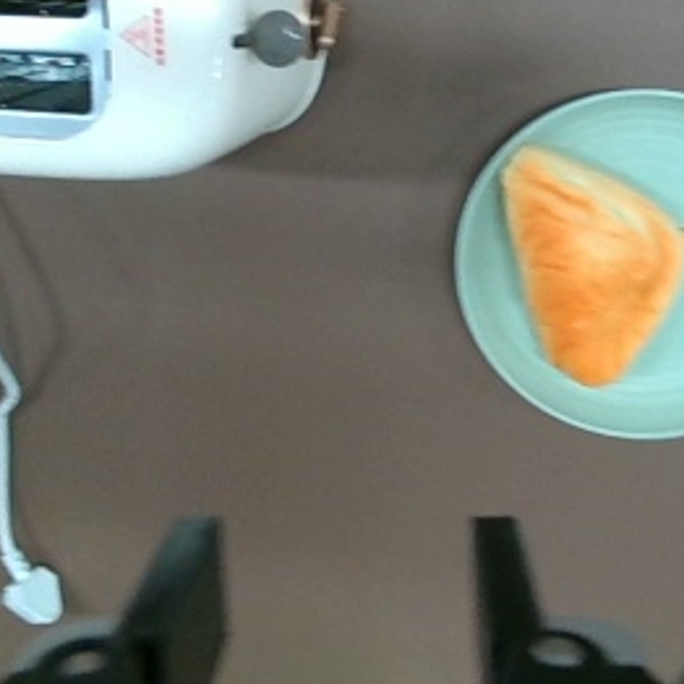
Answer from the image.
Pushing it toward the image centre, which direction does the triangular orange pastry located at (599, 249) go: left or right?
left
Hit the triangular orange pastry from its right side, as seen in the image: would it move toward the picture's middle?
yes
